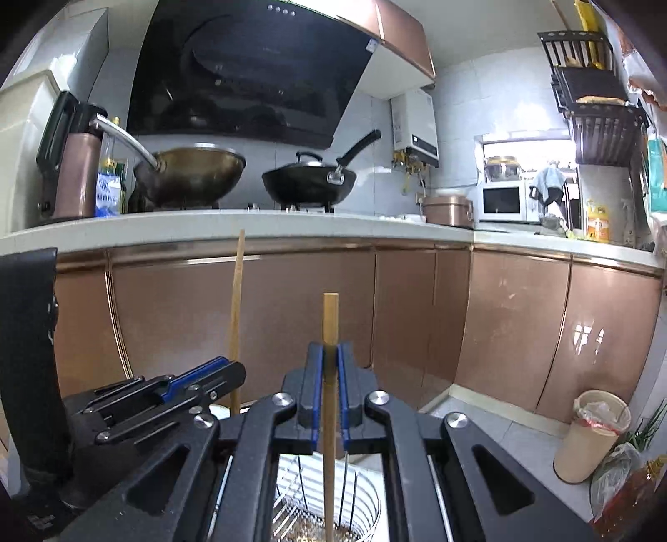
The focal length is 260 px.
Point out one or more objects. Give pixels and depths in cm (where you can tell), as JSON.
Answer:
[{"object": "lined bin", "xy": [592, 434]}, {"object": "microwave", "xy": [502, 202], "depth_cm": 122.2}, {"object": "white countertop", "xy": [250, 227], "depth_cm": 41.5}]

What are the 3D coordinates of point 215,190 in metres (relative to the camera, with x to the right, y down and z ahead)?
(-0.298, -0.235, 0.585)

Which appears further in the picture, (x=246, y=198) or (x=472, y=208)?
(x=472, y=208)

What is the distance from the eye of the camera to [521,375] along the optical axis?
791 millimetres

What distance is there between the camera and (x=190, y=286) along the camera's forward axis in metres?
0.376

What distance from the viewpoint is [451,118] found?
1.378 m

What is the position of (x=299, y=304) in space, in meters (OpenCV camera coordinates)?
(-0.062, 0.046, 0.507)

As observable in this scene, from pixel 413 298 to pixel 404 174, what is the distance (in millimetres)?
1065

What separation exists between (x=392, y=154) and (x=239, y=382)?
1567 mm

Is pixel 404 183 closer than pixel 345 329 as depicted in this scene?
No

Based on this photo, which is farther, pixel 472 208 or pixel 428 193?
pixel 428 193

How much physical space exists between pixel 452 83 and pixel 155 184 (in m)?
1.955

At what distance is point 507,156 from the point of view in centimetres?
117.1

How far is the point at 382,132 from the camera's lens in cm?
132.5

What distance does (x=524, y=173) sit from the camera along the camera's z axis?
1144 mm

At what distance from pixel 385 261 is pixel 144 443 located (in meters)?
0.623

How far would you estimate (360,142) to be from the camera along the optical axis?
1.929ft

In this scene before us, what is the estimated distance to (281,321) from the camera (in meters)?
0.488
